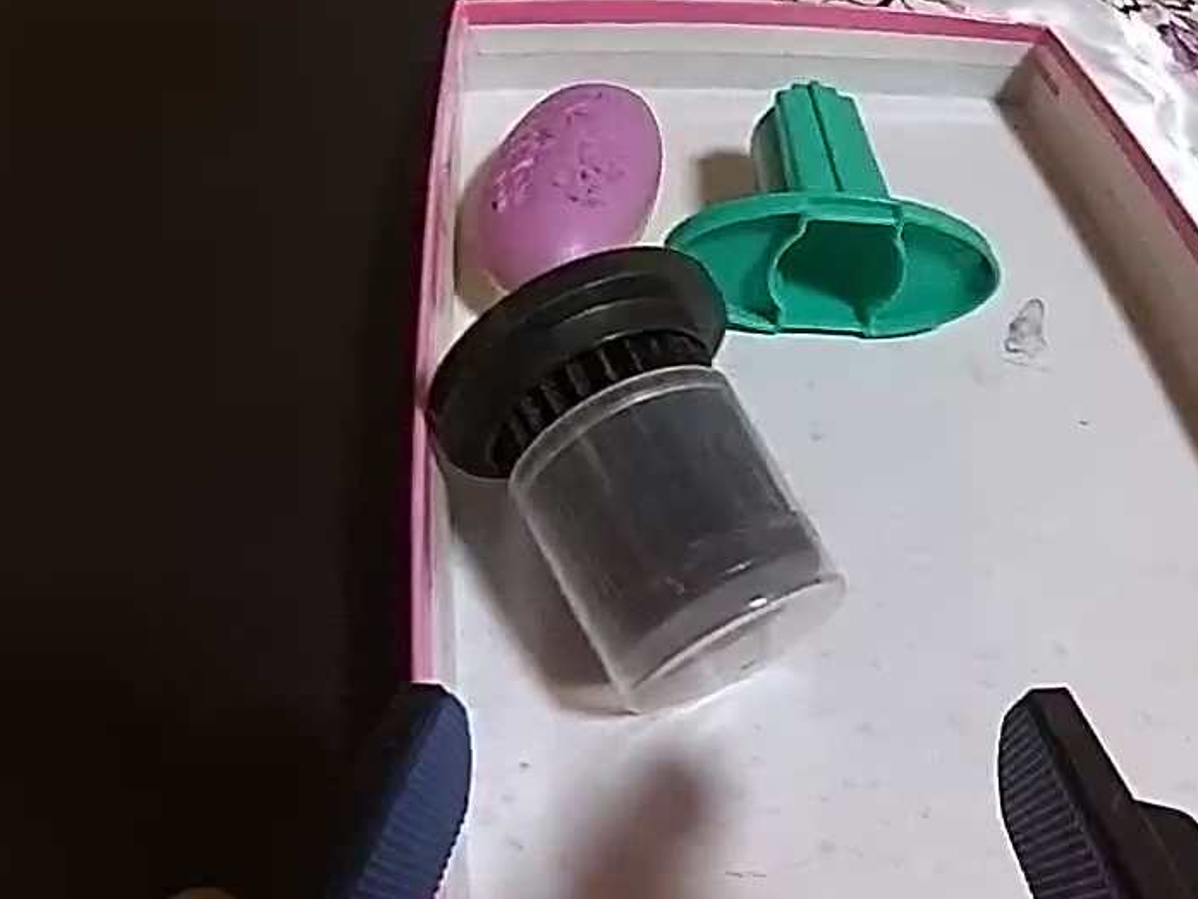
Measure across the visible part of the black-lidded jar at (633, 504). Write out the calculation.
True size: about 8.0 cm
Endpoints: (538, 276), (712, 693)
Apparent size = sqrt((712 - 538)^2 + (693 - 276)^2) = 452 px
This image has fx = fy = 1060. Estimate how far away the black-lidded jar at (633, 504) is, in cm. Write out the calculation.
Distance from the camera = focal length * true size / apparent size = 1060 * 8.0 / 452 = 18.8 cm
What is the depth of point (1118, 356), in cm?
26.7
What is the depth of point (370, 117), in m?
0.285
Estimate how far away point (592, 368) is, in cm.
17.9
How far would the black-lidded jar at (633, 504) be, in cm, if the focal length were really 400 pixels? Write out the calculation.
Distance from the camera = focal length * true size / apparent size = 400 * 8.0 / 452 = 7.1 cm
